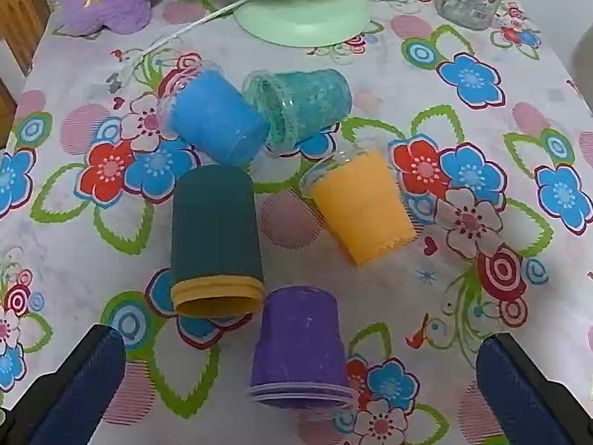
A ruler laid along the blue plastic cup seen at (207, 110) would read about 3 inches.
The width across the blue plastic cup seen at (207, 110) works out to 2 inches.
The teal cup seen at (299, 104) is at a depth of 14 inches.
